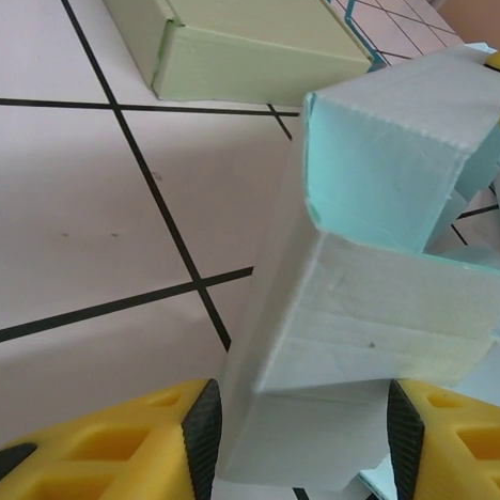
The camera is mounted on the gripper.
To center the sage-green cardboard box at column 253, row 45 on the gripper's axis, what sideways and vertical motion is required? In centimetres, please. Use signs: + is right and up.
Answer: [-2.6, 6.8]
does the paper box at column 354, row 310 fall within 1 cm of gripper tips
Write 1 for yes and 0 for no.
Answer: 0
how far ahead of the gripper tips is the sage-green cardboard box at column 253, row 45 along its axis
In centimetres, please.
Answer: 18.0
